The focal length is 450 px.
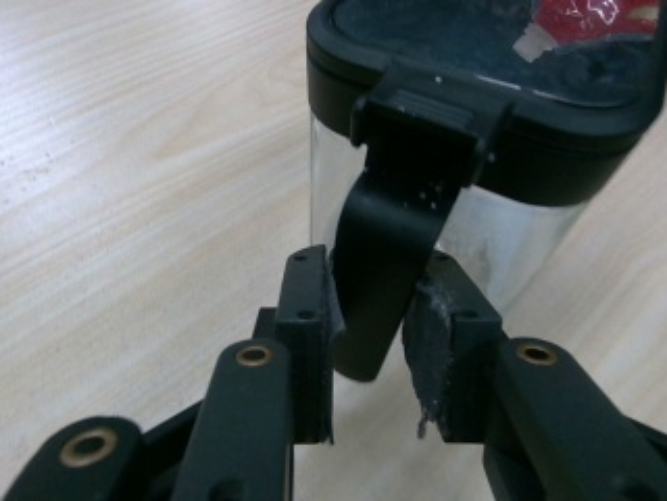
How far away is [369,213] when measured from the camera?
2.99 inches

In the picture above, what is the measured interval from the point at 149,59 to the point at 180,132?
0.206ft

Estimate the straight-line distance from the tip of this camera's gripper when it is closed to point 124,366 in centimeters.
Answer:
8.2

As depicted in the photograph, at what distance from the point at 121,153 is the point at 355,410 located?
143mm

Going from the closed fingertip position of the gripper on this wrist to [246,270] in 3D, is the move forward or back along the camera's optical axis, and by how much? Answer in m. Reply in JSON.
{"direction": "forward", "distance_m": 0.047}

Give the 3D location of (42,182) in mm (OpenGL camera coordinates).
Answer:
(-116, 27, -179)

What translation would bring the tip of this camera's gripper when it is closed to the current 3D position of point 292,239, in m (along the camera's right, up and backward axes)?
(-0.024, 0.012, -0.056)

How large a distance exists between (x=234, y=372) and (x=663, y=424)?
5.48 inches

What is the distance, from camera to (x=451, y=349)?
0.074 metres

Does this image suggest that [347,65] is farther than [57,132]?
No

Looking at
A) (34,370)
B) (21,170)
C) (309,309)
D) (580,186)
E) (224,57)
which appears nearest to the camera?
(309,309)

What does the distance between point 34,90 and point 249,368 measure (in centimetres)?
21.7

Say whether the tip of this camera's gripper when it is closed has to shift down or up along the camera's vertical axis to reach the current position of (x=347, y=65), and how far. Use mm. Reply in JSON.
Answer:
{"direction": "up", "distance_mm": 40}

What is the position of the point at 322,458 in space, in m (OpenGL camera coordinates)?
(-0.003, -0.058, -0.126)

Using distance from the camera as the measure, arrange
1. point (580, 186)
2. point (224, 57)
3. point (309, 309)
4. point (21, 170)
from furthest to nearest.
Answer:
point (224, 57), point (21, 170), point (580, 186), point (309, 309)

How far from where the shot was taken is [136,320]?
0.481 ft

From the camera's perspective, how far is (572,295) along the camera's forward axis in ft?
0.529

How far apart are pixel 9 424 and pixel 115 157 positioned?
0.358ft

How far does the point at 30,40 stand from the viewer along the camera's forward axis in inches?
9.33

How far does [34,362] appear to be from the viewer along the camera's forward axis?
0.136 metres

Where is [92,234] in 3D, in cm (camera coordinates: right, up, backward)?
(-8.9, 0.6, -16.6)

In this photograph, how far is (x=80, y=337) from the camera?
0.466 feet

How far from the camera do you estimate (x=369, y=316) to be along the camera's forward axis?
0.280 feet

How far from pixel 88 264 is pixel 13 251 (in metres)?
0.028

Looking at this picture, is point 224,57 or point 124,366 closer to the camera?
point 124,366

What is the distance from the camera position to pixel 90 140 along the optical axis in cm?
19.5

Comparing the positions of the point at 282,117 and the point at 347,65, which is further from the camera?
the point at 282,117
